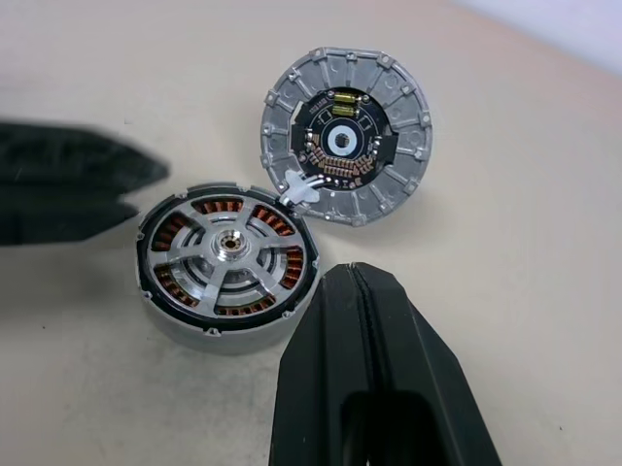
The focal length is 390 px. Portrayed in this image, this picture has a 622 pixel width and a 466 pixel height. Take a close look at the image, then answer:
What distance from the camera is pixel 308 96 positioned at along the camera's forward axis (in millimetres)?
199

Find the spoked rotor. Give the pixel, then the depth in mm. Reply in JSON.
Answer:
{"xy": [229, 254], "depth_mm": 193}

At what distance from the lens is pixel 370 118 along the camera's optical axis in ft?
0.645

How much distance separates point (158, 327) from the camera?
19.1 cm

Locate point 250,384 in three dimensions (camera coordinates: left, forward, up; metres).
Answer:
(0.026, 0.182, -0.072)

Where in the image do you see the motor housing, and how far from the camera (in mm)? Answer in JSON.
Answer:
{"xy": [175, 324], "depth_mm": 174}

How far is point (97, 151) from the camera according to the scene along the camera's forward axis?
0.544 ft

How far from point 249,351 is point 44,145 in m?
0.127

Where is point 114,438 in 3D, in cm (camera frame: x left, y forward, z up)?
(8.0, 15.9, -8.6)

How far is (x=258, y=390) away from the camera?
181mm

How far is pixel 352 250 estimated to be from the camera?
0.796 feet

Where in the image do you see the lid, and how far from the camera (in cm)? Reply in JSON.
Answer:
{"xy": [342, 149], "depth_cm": 20.5}

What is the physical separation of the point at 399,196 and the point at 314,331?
142mm

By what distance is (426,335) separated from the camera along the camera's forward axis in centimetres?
6.9

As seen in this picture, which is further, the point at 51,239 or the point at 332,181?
the point at 332,181

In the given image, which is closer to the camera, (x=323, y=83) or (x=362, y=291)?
(x=362, y=291)

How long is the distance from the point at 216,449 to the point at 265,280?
77 millimetres

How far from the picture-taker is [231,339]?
19.0cm

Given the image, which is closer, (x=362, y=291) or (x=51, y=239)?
(x=362, y=291)

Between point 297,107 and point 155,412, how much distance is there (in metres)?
0.163
